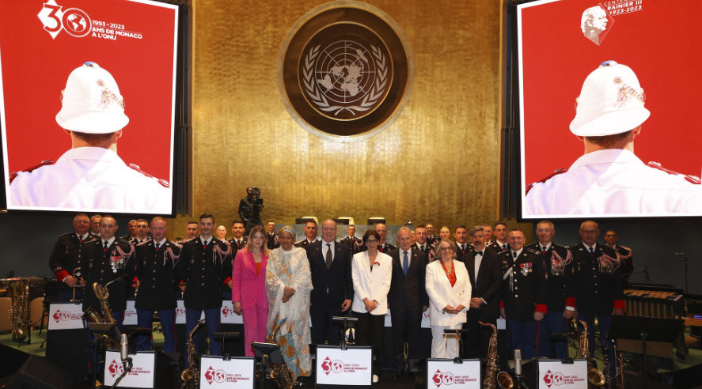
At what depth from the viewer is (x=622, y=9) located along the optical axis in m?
8.73

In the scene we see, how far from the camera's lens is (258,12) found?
11367 mm

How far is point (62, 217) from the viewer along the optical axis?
1012 cm

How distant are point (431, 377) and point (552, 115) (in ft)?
22.3

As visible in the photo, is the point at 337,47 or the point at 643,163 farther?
the point at 337,47

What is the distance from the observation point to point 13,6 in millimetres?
8812

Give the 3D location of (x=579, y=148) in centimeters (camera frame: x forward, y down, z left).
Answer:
(931, -83, -409)

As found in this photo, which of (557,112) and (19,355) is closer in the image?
(19,355)

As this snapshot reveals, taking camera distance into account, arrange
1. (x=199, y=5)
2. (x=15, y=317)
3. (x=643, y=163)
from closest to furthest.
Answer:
(x=15, y=317)
(x=643, y=163)
(x=199, y=5)

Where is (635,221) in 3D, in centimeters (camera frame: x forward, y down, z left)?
(856, 45, -468)

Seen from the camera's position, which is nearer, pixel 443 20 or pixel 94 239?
pixel 94 239

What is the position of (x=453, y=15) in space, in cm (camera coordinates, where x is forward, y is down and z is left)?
(1137, -391, -223)

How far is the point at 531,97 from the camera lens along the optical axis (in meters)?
9.82

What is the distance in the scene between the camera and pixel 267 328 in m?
5.23

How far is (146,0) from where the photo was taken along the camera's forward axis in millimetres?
9945

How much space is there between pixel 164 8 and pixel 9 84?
3.08m

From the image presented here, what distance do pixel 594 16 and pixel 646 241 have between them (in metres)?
4.12

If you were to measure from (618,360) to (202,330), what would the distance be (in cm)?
453

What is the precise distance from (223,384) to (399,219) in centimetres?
758

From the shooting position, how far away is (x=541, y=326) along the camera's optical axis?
18.5 ft

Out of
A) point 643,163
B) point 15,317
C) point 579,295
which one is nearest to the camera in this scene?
point 579,295

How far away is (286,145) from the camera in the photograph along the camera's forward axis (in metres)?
11.5

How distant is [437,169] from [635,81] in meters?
4.24
